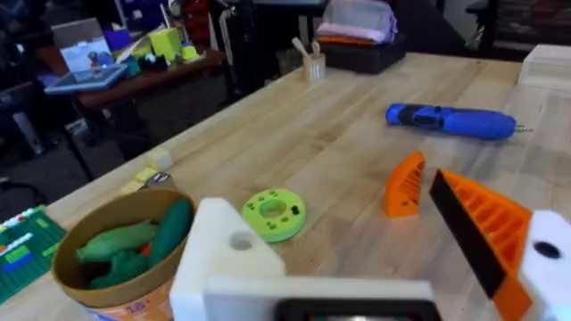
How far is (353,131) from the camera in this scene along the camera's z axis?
0.645 meters

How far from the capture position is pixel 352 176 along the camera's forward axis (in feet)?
1.734

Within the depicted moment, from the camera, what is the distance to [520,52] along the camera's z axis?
1529mm

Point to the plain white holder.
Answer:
[223,259]

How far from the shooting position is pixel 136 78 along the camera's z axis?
1.548 m

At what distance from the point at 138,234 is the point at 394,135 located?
18.29 inches

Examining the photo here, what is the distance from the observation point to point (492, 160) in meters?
0.513

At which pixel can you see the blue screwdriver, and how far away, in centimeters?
(451, 120), 56.2 centimeters

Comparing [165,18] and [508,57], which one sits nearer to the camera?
[508,57]

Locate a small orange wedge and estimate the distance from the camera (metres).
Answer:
(406, 182), 0.412 metres

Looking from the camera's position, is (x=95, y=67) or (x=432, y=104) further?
(x=95, y=67)

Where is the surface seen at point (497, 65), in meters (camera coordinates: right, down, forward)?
(0.535, -0.246, 0.811)

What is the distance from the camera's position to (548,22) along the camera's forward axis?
142.5cm

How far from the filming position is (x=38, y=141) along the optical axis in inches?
107.44

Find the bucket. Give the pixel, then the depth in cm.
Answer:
[125,245], 36.4 cm

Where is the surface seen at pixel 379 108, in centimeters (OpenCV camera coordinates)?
(21.2, -12.2, 71.2)

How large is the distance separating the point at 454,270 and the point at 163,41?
1699mm

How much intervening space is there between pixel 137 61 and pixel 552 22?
191.4 cm

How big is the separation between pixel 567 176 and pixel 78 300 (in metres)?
0.628

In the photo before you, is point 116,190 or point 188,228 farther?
point 116,190

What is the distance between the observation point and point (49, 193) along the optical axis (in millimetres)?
2206
